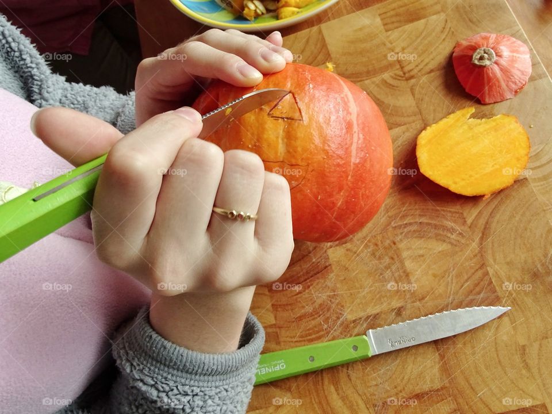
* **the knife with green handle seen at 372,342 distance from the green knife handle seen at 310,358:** 44 mm
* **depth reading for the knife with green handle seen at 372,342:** 459 mm
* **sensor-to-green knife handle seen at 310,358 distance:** 459 mm
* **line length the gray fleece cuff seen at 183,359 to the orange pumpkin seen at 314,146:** 142 mm
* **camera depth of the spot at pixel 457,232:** 477 mm
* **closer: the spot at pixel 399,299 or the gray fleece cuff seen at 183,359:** The gray fleece cuff seen at 183,359
